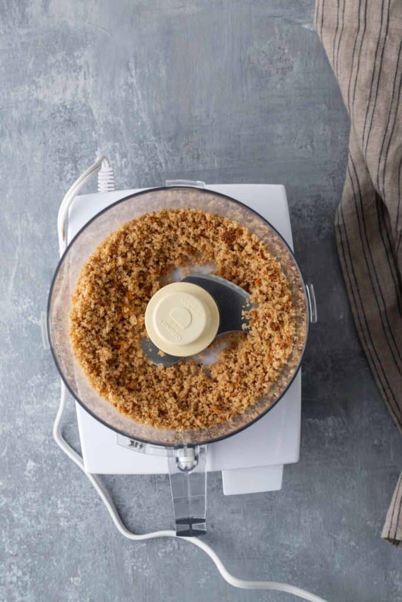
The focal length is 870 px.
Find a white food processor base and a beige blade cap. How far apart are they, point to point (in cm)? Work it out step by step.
White food processor base: at (239, 449), depth ≈ 77.4 cm
Beige blade cap: at (182, 319), depth ≈ 70.3 cm
Offset across the image ≈ 12.8 cm
Depth offset = 77.4 - 70.3 = 7.1 cm
Straight-line distance = √(offset across the image² + depth offset²) = √(12.8² + 7.1²) = 14.6 cm
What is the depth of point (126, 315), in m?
0.725
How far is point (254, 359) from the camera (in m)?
0.727
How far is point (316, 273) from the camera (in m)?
0.888
